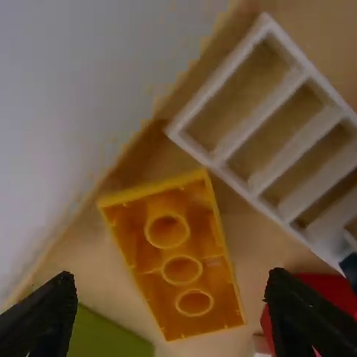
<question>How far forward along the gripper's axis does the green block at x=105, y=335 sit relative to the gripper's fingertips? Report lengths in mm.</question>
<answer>19 mm</answer>
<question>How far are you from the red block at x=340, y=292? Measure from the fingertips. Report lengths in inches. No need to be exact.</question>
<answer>3 in</answer>
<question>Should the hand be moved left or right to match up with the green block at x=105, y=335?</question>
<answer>Left</answer>
